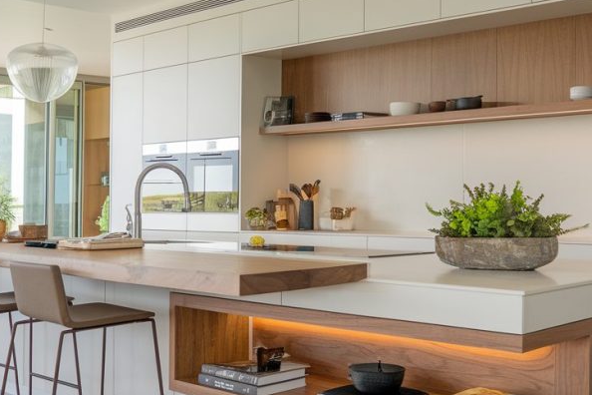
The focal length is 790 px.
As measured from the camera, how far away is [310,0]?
552 centimetres

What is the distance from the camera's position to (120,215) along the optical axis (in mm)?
7212

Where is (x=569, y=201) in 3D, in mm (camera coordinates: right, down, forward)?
(1643, 27, 4724)

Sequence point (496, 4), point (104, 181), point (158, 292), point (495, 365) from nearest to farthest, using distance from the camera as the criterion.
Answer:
point (495, 365) < point (158, 292) < point (496, 4) < point (104, 181)

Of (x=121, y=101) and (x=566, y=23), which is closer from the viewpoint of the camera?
(x=566, y=23)

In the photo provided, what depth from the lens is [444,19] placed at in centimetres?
473

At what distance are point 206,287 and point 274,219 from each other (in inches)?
146

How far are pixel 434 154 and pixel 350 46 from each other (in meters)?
0.99

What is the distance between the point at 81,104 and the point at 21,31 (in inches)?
96.9

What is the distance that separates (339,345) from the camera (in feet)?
9.32

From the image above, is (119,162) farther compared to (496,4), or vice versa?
(119,162)

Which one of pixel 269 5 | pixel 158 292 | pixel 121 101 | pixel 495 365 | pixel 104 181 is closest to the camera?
pixel 495 365

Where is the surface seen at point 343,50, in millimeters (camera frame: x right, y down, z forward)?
(346, -1073, 5782)

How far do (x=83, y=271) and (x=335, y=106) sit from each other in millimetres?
3331

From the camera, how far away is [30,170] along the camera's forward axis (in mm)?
9527

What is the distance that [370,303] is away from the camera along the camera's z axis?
2.35 meters

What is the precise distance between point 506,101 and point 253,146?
199cm

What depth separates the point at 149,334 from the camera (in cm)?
335

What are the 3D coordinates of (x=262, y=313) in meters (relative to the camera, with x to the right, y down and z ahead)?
(-0.11, 0.39, 2.63)

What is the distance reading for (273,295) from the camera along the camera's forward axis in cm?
264

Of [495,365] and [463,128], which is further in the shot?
[463,128]

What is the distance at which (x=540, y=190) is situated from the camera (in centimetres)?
486

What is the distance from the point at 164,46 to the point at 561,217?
4.71 m
